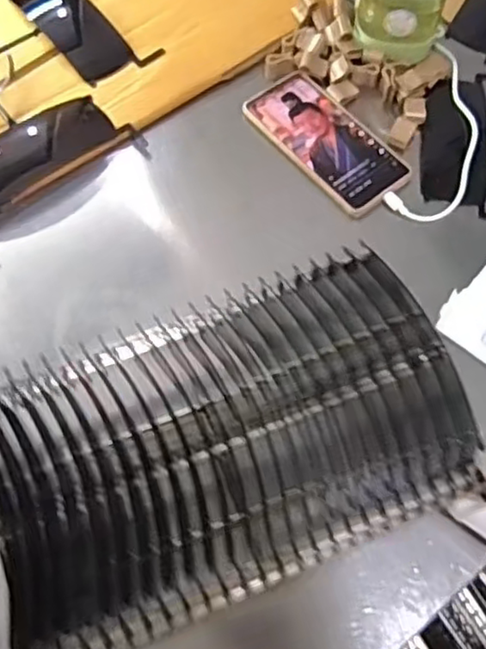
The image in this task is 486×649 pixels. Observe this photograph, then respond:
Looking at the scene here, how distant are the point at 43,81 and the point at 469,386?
483 millimetres

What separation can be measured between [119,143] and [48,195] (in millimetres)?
83

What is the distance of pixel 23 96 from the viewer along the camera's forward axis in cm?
62.6

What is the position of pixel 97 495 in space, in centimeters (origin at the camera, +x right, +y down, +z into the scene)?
(-10.4, 12.2, 47.6)

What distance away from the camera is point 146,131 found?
626 millimetres

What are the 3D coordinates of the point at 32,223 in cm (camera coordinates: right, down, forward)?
(-19.0, -9.1, 59.6)

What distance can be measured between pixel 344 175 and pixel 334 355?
0.177 metres

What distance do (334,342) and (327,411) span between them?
2.16 inches

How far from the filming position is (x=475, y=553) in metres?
0.465

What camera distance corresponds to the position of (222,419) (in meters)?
0.514

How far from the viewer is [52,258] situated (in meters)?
0.581

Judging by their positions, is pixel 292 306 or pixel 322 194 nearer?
pixel 292 306

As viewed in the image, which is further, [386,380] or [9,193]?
[9,193]

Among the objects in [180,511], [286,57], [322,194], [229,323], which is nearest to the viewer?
[180,511]

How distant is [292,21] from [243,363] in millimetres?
366

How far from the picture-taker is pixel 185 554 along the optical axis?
47.5cm

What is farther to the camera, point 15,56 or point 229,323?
point 15,56

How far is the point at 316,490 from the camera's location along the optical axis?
1.628 feet

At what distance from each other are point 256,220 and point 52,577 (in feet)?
1.086

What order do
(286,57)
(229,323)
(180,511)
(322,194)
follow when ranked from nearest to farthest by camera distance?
(180,511)
(229,323)
(322,194)
(286,57)

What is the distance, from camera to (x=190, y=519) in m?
0.484

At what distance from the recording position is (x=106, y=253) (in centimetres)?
58.3

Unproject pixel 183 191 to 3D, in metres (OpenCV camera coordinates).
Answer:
(-0.055, -0.123, 0.608)
